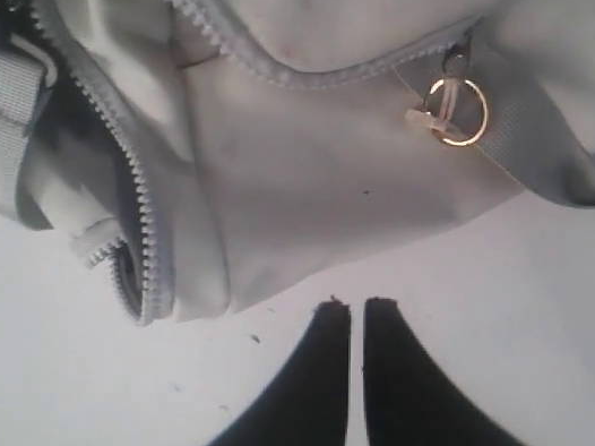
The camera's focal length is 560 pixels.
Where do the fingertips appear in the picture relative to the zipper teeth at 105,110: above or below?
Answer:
Below.
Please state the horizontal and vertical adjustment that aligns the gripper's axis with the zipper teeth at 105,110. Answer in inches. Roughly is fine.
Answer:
Left 3 in, then up 1 in.
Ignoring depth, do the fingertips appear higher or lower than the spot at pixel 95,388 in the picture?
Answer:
Higher.
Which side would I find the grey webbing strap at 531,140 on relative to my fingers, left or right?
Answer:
Right.
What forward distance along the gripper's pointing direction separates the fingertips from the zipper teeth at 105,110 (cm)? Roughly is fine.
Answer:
Approx. 9 cm.
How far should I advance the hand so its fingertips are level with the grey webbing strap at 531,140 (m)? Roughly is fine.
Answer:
Approx. 0.13 m.
